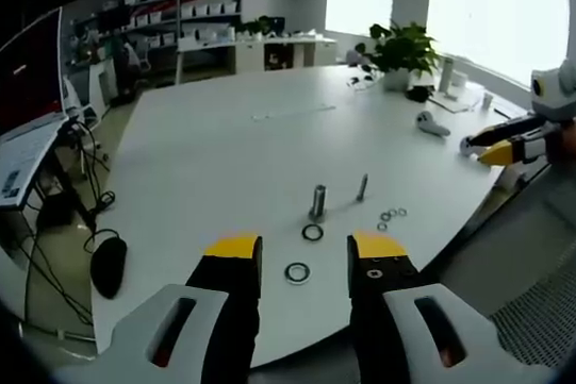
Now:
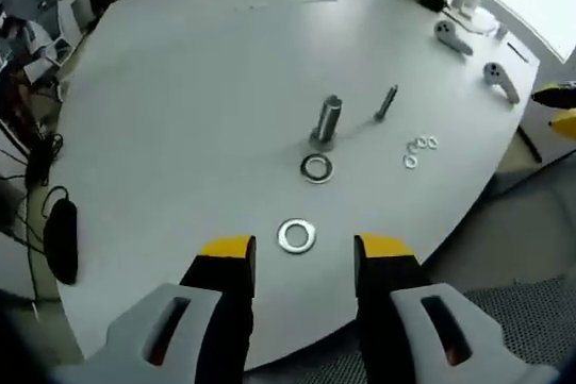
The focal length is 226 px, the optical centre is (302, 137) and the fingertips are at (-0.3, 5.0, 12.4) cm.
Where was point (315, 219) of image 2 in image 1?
[312, 264]
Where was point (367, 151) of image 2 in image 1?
[350, 221]
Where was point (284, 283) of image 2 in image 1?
[288, 303]
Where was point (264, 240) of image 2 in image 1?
[273, 276]
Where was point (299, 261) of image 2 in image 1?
[300, 289]
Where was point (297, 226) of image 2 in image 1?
[298, 268]
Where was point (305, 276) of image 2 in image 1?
[304, 299]
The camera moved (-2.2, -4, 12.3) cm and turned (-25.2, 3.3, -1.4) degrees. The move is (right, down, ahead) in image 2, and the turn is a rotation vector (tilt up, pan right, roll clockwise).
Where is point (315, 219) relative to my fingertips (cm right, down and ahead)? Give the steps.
Match in image 1: (312, 264)
Lens distortion: too large to triangulate
Estimated depth ≈ 21.5 cm
Right of the camera ≈ 1.3 cm
Down from the camera ≈ 8.2 cm
Offset = (right, down, depth) − fingertips = (1.3, 8.2, 21.5) − (-0.3, 5.0, 12.4) = (1.6, 3.2, 9.1) cm
Would the fingertips close on that exact spot? no
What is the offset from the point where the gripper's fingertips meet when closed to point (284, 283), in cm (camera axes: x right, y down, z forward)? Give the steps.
Match in image 1: (288, 303)
Lens distortion: too large to triangulate
Estimated depth ≈ 17.5 cm
Right of the camera ≈ -1.6 cm
Down from the camera ≈ 13.4 cm
Offset = (right, down, depth) − fingertips = (-1.6, 13.4, 17.5) − (-0.3, 5.0, 12.4) = (-1.3, 8.4, 5.1) cm
Would the fingertips close on that exact spot? no
